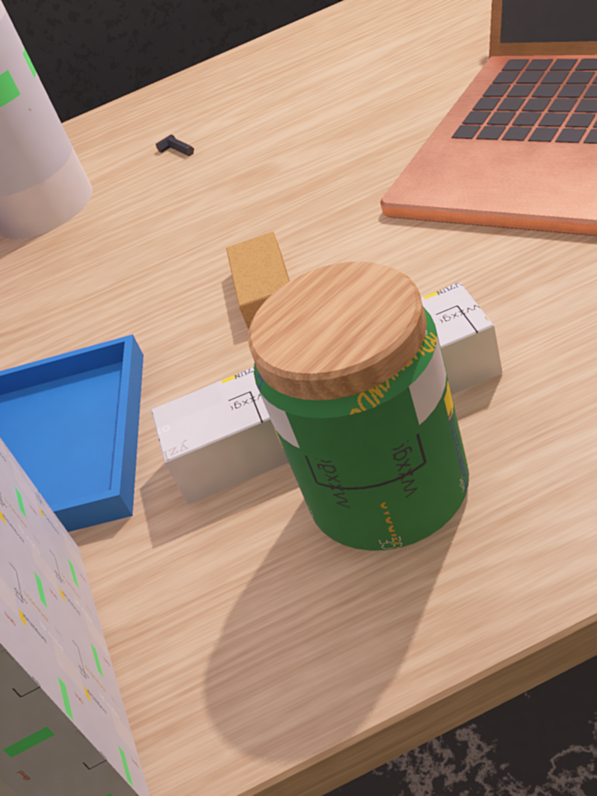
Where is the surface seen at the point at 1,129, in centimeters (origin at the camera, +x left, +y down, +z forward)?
(22.2, -20.1, 70.2)

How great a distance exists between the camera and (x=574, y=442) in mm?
458

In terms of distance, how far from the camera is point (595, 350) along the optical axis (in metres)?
0.50

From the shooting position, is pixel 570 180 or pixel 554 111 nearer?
pixel 570 180

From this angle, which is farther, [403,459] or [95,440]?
[95,440]

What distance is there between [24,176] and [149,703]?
18.16 inches

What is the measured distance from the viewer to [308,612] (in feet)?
1.41

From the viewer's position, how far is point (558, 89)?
2.219 feet

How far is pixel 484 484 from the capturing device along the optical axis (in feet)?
1.49

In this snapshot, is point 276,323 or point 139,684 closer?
point 276,323

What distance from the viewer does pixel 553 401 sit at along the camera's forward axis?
0.48m

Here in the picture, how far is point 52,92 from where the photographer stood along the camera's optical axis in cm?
101.6

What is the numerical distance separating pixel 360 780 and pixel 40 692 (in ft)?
2.82

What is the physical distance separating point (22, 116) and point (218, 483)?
37.2 cm

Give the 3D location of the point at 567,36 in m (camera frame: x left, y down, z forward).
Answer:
(-0.202, -0.271, 0.704)

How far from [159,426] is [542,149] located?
325 mm

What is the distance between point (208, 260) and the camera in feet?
2.18

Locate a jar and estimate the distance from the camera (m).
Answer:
[361,403], 0.375 m
